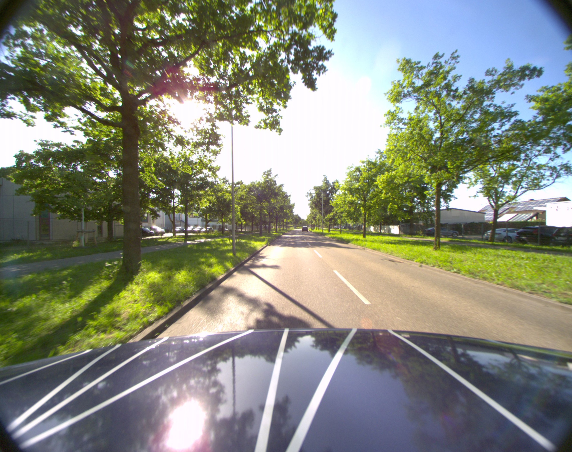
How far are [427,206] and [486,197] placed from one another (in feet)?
59.0

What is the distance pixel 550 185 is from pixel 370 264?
52.7 ft

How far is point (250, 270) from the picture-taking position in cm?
798

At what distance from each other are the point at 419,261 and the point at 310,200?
3651 centimetres

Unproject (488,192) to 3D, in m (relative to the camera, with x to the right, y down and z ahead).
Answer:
(8.23, -1.44, 8.20)

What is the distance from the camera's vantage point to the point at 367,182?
66.1 ft

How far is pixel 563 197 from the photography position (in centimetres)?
3815

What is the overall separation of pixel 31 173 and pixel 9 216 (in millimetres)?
13124

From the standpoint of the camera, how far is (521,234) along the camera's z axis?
684 inches

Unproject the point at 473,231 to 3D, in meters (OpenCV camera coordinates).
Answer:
(34.33, 0.62, 36.95)

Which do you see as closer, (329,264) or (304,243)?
(329,264)

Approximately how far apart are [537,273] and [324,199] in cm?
3768

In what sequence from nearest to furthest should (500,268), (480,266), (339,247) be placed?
1. (500,268)
2. (480,266)
3. (339,247)

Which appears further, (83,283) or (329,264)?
(329,264)

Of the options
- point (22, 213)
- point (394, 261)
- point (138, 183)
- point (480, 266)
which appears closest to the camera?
point (480, 266)

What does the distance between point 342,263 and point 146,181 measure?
907cm

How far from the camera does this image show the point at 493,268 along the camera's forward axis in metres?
7.09

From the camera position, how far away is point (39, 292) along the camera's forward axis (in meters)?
4.63

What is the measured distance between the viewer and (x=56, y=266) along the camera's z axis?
769 cm

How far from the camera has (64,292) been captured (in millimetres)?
4304

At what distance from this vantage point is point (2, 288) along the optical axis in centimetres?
486

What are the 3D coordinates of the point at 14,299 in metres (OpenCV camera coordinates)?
(-5.78, 1.50, 4.25)
